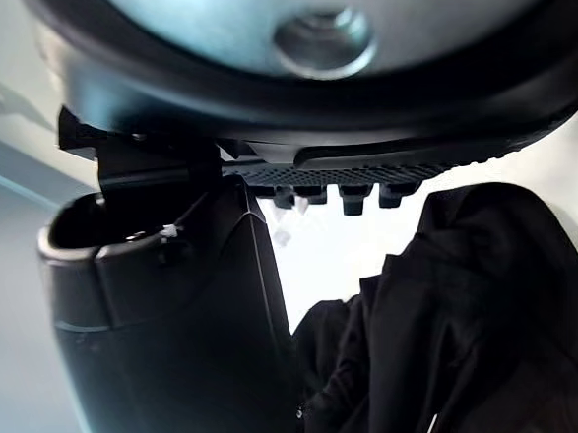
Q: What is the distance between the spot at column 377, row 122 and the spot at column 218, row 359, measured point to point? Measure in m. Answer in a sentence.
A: The distance separating the spot at column 377, row 122 and the spot at column 218, row 359 is roughly 0.06 m.
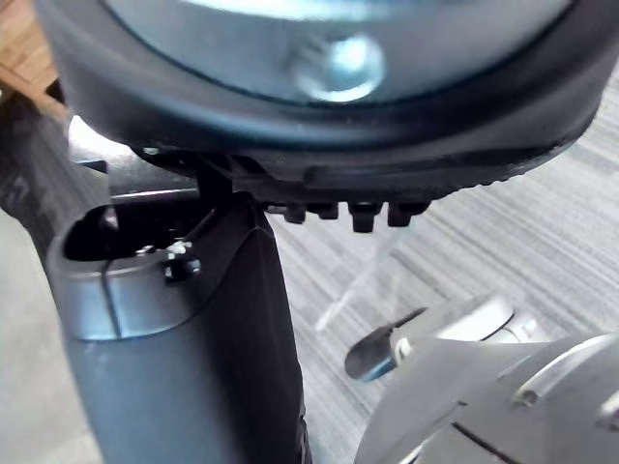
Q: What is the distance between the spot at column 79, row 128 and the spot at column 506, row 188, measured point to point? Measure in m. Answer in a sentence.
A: The distance separating the spot at column 79, row 128 and the spot at column 506, row 188 is roughly 0.62 m.
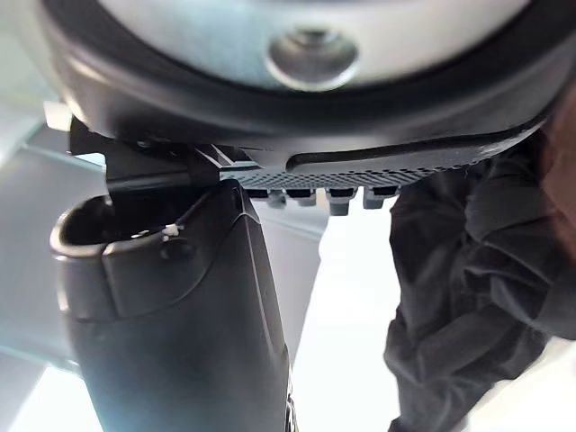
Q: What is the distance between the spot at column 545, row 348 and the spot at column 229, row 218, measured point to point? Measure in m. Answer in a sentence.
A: The distance separating the spot at column 545, row 348 and the spot at column 229, row 218 is roughly 0.17 m.
